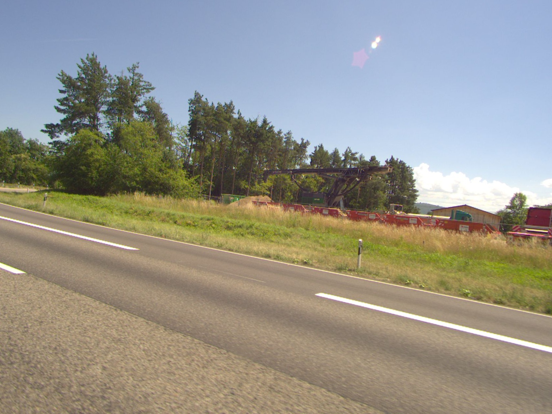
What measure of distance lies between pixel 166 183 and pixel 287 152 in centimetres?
4409

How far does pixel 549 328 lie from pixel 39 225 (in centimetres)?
1609

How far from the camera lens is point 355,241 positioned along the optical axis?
18679 mm

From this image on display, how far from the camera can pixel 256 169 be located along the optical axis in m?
73.3

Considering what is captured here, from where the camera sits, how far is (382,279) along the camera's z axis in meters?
10.3

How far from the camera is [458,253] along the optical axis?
16942 millimetres

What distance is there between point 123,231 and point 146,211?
36.8ft

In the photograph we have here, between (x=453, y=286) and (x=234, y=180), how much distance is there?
57764 millimetres

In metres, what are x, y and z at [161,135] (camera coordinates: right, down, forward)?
(-17.33, -10.46, 51.64)

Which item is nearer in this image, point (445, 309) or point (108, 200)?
point (445, 309)

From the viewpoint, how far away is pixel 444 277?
421 inches

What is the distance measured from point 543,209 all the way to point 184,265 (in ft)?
125

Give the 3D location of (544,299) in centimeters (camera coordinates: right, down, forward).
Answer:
(711, 237, 911)

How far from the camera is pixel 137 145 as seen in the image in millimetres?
38958

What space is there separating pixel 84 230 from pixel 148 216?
11239mm

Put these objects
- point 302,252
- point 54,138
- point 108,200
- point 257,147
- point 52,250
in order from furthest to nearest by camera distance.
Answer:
point 257,147
point 54,138
point 108,200
point 302,252
point 52,250

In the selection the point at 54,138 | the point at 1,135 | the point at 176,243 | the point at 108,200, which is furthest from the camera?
the point at 1,135

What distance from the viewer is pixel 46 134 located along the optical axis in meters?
43.8

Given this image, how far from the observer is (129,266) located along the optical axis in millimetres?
7527

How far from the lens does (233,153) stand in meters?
69.0

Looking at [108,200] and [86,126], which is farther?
[86,126]

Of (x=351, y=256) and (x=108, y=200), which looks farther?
(x=108, y=200)

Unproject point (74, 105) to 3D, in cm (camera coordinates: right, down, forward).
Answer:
(-2534, -1226, 4261)
